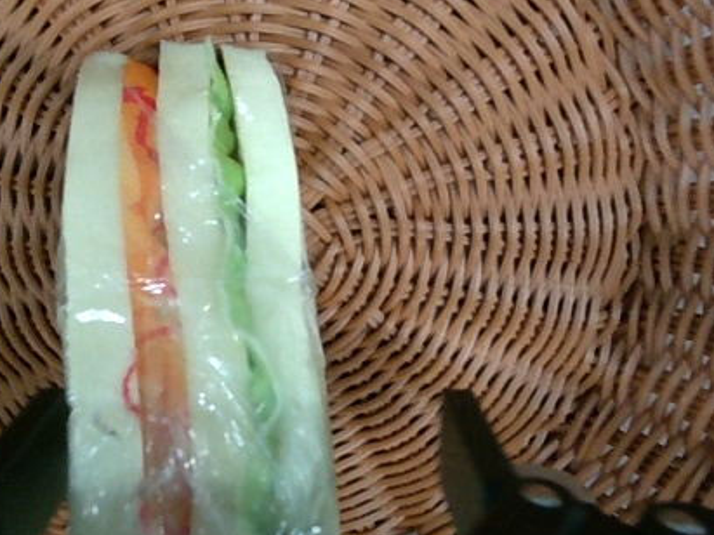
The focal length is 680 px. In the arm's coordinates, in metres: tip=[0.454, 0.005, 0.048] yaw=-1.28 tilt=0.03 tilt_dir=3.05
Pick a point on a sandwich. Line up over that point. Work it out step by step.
Sandwich: pixel (185, 355)
Going straight down, the gripper lands at: (262, 405)
Error right in the picture ≈ -0.011 m
Error up in the picture ≈ 0.028 m
Picture right, in the arm's axes = (cos(yaw), sin(yaw)) = (cos(-1.28), sin(-1.28)) = (0.287, -0.958)
Picture up, in the arm's axes = (-sin(yaw), cos(yaw)) = (0.958, 0.287)
Move = error right * picture right + error up * picture up = -0.011 * (0.287, -0.958) + 0.028 * (0.958, 0.287) = (0.024, 0.019) m
New position = tip + move = (0.454, 0.005) + (0.024, 0.019) = (0.478, 0.024) m
Length of the move = sqrt(0.024^2 + 0.019^2) = 0.031 m
Already lined up (within 0.02 m)? 0.031 >= 0.02, so no
